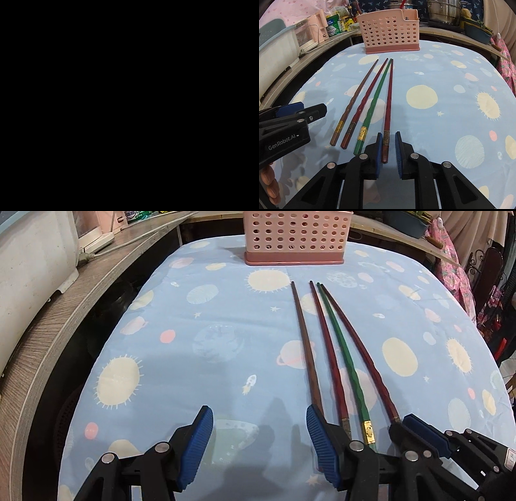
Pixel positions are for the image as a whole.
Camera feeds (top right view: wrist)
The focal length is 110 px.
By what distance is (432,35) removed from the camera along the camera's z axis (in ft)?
1.581

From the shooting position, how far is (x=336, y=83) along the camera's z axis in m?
0.231

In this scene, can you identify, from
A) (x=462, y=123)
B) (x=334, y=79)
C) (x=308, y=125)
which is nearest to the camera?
(x=462, y=123)

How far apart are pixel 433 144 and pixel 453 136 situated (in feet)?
0.104

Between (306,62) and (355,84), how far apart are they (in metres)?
0.263

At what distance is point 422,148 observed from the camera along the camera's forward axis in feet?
0.366

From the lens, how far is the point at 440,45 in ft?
1.099

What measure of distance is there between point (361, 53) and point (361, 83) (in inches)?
7.56

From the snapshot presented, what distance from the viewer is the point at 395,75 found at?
0.693ft

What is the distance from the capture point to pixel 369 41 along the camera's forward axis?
299 mm

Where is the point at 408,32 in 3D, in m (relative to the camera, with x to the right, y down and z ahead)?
(0.063, -0.221, 0.268)

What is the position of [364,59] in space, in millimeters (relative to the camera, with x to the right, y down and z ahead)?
(-67, -134, 294)

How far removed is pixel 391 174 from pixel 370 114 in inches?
3.40

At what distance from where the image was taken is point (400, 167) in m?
0.072

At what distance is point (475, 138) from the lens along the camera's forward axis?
102mm

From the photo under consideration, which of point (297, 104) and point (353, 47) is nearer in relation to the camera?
point (297, 104)

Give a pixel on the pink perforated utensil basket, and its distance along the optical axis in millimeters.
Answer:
(389, 30), 266 millimeters

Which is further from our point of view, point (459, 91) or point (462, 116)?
point (459, 91)
